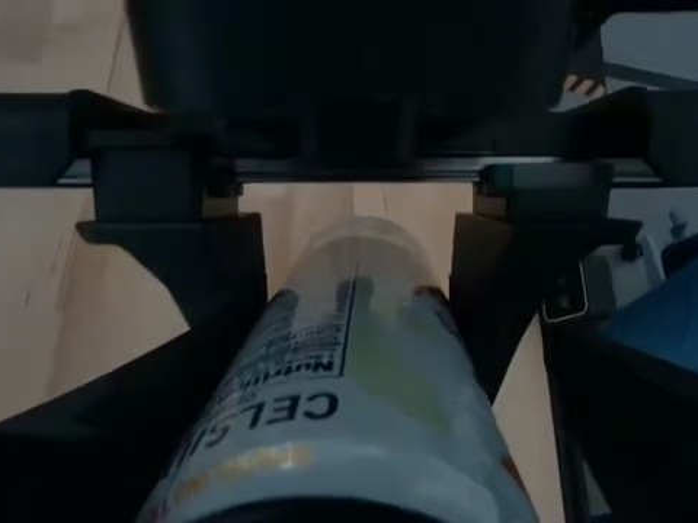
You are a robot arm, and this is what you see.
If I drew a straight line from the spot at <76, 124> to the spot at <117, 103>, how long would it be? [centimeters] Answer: 1.0 centimetres
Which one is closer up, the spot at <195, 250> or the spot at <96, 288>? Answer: the spot at <195, 250>
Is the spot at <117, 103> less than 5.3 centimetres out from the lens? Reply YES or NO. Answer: NO
